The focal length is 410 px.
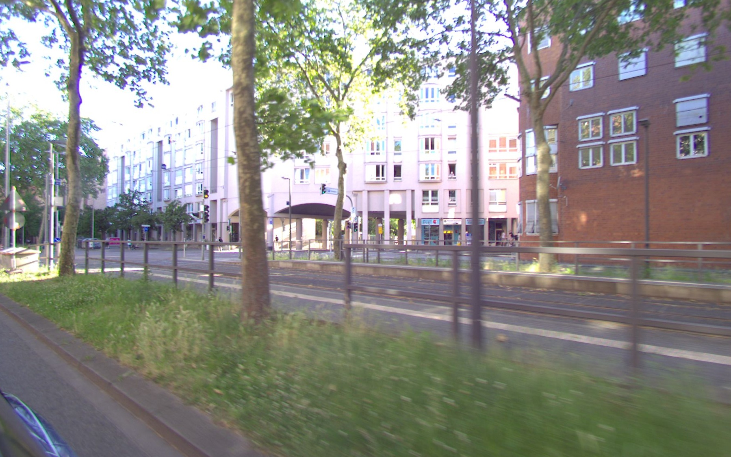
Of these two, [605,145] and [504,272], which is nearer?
[504,272]

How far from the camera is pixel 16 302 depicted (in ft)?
27.5

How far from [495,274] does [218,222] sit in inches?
1855

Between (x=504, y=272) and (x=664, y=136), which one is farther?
(x=664, y=136)

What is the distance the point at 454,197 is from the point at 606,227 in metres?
21.9

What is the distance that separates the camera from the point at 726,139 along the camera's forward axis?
2143 cm

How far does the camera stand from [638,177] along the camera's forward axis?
24.0m

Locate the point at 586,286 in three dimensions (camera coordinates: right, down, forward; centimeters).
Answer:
(584, 148, 1075)

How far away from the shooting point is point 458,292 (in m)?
10.5

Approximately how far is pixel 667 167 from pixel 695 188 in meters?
1.75

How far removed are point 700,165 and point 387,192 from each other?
2686 centimetres

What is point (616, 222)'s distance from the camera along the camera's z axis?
24.7 metres

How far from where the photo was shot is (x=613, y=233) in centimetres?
2482

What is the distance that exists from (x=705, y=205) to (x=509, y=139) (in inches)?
869

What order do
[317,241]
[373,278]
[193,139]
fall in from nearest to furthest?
[373,278], [193,139], [317,241]

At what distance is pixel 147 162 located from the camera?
229 ft

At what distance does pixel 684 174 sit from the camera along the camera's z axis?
2261 centimetres

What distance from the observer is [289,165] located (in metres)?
46.1

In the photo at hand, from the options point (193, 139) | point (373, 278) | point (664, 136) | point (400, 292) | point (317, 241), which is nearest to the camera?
point (400, 292)

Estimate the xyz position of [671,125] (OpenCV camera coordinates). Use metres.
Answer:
(17.33, -5.65, 23.07)

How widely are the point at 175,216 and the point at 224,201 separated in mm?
6237

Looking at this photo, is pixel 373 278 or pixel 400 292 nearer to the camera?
pixel 400 292

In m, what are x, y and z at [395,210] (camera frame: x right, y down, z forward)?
(3.26, -1.88, 44.15)
